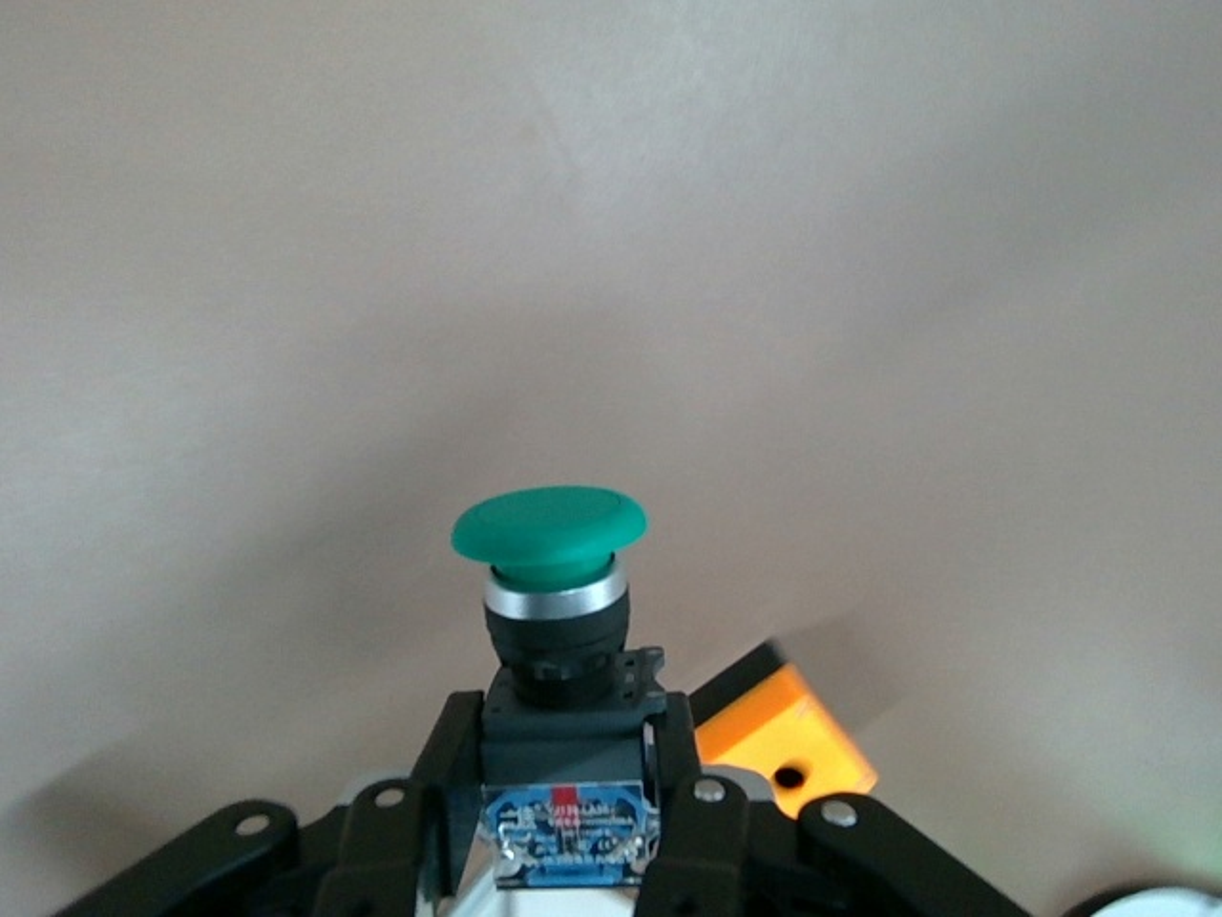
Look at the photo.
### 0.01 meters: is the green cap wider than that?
yes

